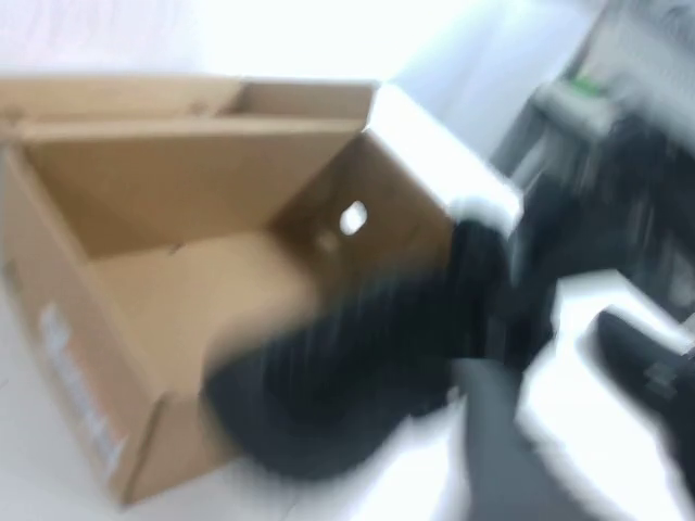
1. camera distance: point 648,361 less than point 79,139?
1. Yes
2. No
2
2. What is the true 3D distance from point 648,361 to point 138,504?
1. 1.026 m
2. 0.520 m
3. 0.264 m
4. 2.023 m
2
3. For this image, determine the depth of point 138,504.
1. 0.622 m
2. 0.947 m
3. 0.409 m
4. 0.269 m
3
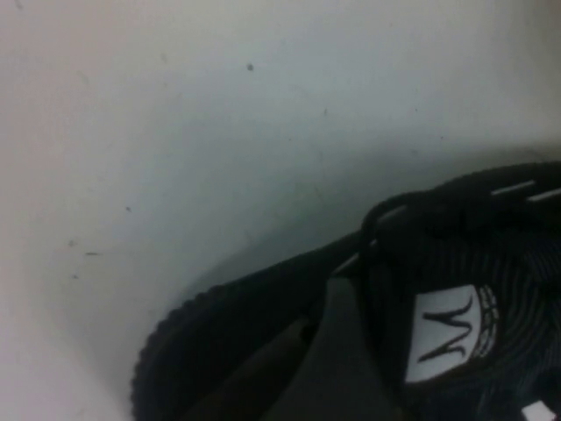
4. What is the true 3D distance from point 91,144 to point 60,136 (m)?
0.017 m
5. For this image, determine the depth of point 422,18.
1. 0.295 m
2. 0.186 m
1
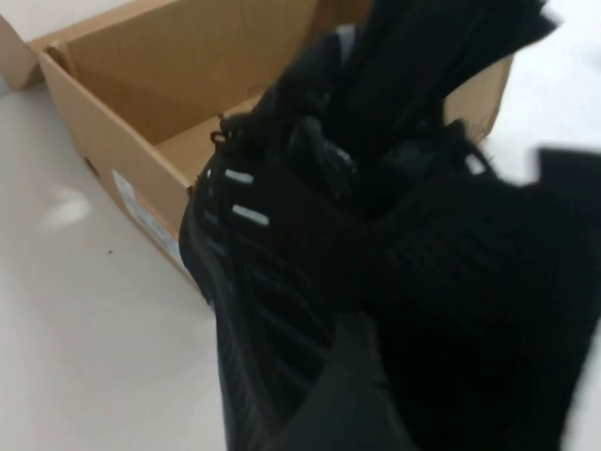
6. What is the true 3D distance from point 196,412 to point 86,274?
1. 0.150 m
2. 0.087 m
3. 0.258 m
1
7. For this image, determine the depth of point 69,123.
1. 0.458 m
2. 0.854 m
1
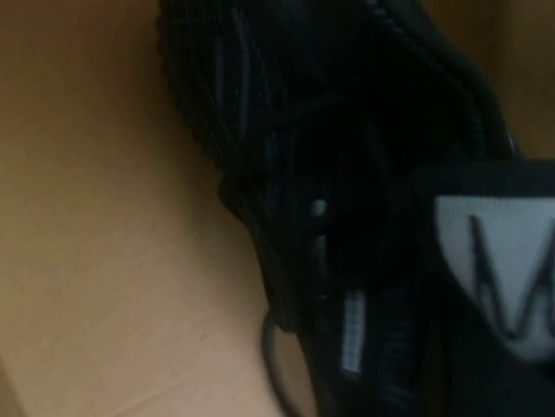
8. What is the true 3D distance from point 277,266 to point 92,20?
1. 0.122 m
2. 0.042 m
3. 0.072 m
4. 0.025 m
1
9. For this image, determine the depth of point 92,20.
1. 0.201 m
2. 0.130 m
1
